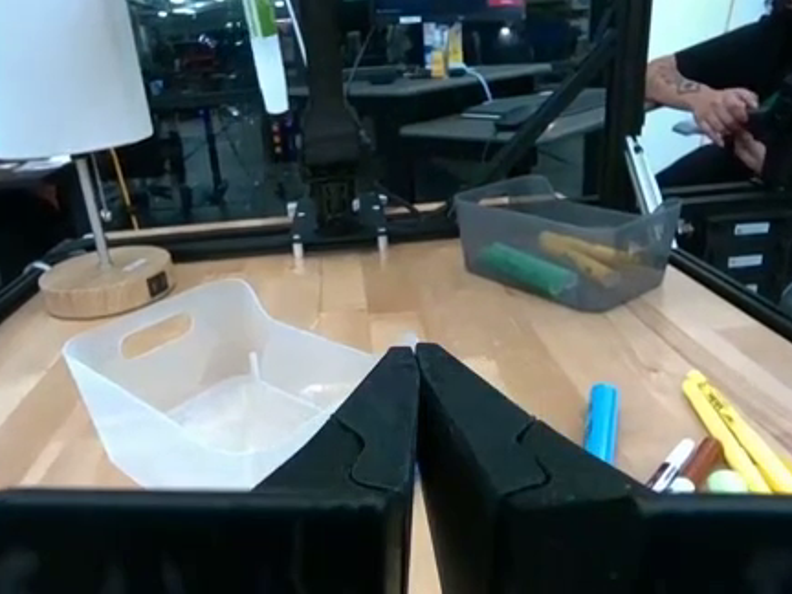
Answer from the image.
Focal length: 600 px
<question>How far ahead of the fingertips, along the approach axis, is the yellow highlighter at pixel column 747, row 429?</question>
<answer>That'd be 209 mm.</answer>
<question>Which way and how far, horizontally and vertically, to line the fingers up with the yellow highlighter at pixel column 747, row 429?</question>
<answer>225 mm right and 159 mm down should do it.</answer>
